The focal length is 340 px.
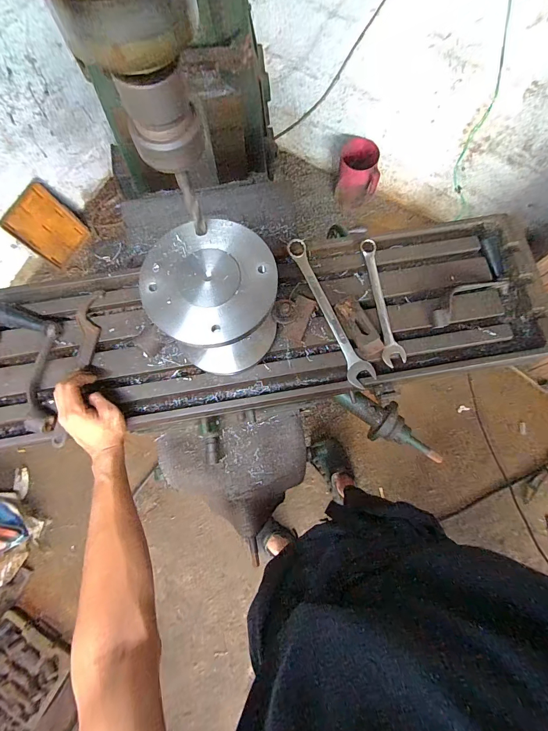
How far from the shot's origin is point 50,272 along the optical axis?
1558 mm

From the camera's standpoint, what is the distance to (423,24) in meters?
1.052

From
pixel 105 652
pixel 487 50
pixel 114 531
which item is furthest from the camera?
pixel 487 50

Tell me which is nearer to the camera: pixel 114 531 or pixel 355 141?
pixel 114 531

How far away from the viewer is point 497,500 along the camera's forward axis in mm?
1342

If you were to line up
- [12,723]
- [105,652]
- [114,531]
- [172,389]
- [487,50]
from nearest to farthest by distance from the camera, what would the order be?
1. [105,652]
2. [114,531]
3. [172,389]
4. [487,50]
5. [12,723]

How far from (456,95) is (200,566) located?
1.937 metres

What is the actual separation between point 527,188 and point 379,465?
4.109 feet

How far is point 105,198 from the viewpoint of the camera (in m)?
1.660

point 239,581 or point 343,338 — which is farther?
point 239,581

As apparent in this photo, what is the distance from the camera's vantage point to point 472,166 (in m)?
1.341

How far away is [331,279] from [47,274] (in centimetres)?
151.7

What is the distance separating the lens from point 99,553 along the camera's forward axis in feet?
1.244

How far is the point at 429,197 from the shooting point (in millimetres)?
1529

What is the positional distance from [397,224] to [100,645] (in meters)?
1.848

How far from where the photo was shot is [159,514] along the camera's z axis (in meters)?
1.348

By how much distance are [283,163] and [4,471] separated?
189.2 cm

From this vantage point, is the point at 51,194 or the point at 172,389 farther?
the point at 51,194

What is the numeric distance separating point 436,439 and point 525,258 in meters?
1.114

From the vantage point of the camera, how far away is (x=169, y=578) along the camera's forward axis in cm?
129.7

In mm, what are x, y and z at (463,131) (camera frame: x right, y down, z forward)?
(691, -852, 1240)

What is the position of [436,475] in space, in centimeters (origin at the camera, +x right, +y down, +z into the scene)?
(69.1, 46.7, 144.9)

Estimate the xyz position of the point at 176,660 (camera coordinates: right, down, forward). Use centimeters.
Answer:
(-35.4, 107.1, 123.6)
